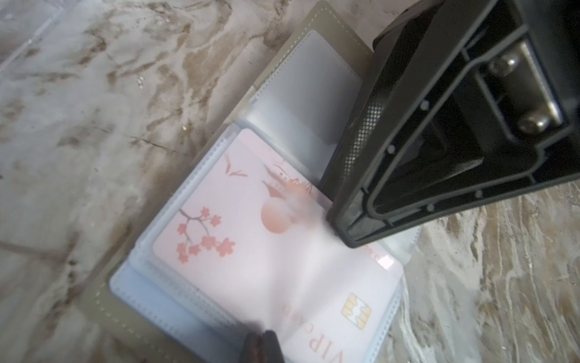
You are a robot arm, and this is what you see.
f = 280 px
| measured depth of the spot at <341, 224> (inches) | 4 |
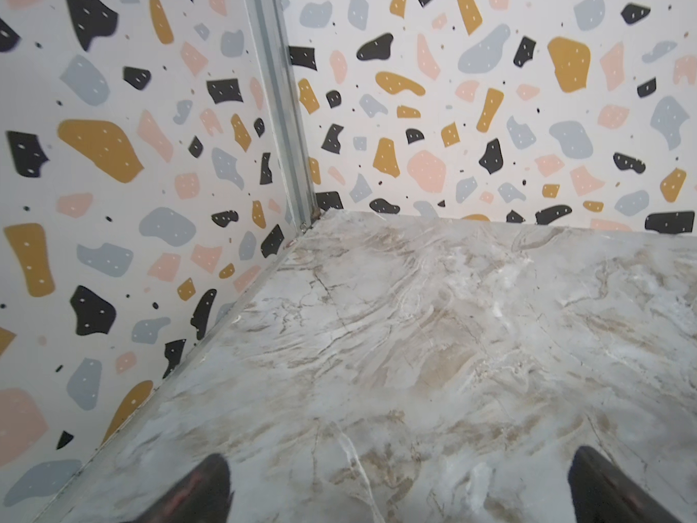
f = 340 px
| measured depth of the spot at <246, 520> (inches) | 8 |
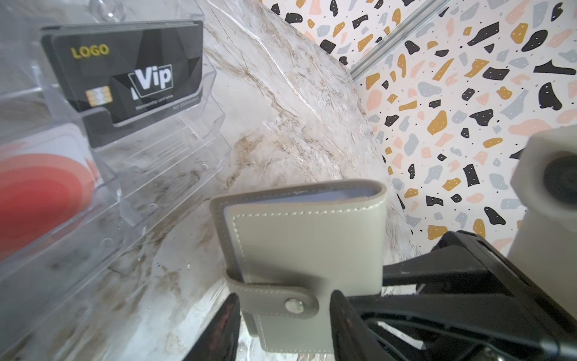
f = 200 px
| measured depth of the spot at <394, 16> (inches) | 22 |
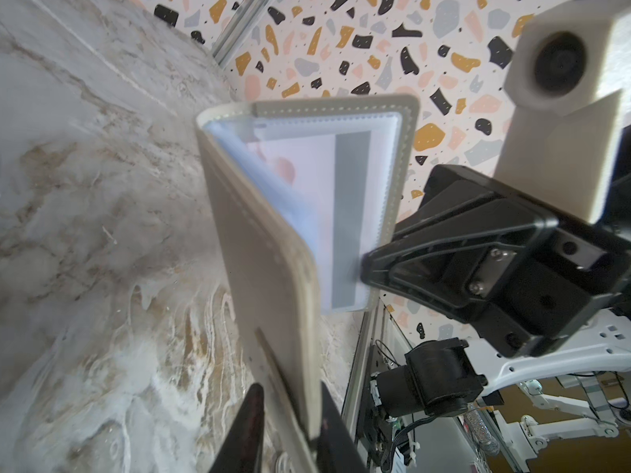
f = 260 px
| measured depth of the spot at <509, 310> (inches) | 6 |
